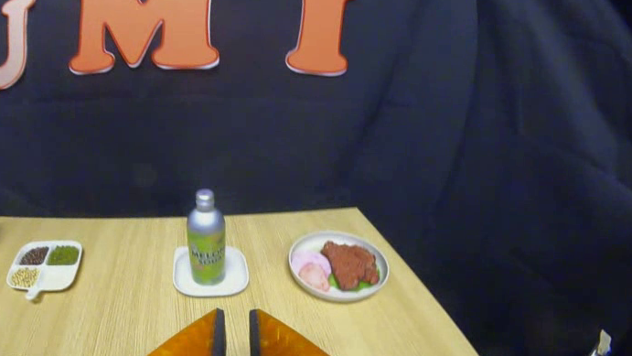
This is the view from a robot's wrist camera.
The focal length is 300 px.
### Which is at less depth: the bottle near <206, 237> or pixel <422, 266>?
the bottle near <206, 237>

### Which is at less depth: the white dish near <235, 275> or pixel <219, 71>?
the white dish near <235, 275>

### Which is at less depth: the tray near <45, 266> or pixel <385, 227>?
the tray near <45, 266>

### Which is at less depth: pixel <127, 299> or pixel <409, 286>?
pixel <127, 299>

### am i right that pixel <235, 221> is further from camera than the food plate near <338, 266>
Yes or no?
yes

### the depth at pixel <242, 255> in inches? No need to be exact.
22 inches

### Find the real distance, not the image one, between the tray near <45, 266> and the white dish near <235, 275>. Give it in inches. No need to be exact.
15 inches

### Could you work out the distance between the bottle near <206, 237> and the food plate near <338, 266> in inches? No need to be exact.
10 inches

